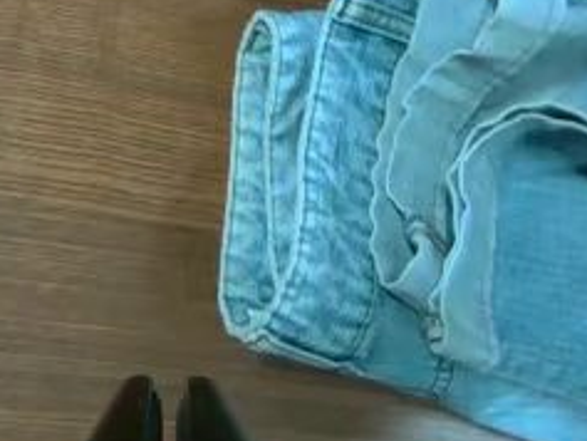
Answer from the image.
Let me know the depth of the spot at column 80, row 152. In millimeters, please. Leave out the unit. 320
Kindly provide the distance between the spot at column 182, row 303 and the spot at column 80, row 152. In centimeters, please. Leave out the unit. 7.5
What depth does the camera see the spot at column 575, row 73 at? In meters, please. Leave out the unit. 0.316
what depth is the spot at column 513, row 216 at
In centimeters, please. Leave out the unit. 34.7
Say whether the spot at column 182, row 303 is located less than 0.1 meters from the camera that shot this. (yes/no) no
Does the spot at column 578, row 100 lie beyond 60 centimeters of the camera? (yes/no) no
